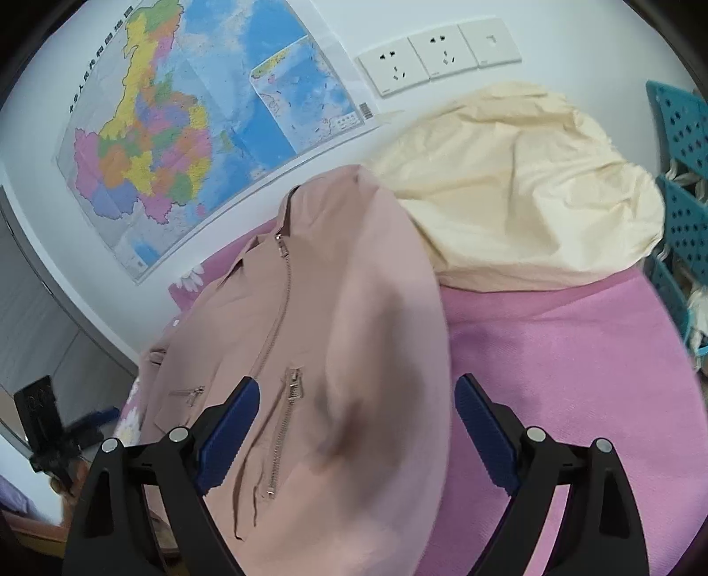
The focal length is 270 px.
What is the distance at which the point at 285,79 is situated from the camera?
32.7 centimetres

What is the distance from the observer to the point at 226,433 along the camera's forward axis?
77mm

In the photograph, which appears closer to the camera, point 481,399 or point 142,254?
point 481,399

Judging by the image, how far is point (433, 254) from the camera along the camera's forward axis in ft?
0.787

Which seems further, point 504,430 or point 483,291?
point 483,291

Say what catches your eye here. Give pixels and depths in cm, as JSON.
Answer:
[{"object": "pink jacket", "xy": [310, 355], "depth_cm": 27.4}, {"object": "cream cloth", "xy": [531, 200], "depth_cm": 18.1}, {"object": "pink bedspread", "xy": [575, 377], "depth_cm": 13.6}]

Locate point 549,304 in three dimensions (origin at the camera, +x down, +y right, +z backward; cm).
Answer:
(-0.2, 16.1, -18.5)

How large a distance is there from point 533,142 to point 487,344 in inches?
8.84

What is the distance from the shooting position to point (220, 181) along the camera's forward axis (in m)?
0.478

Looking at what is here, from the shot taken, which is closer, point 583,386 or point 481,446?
point 481,446

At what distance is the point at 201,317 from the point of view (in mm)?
422

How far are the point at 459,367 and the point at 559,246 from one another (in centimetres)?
12.5

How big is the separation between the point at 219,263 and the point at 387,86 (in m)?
0.539

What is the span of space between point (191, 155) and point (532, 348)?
2.106 ft

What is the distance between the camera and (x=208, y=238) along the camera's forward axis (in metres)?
0.585

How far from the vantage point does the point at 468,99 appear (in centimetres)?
25.3

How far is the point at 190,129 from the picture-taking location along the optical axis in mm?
387

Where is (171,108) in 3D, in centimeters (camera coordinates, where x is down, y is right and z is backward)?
(-40.1, -37.5, -34.7)
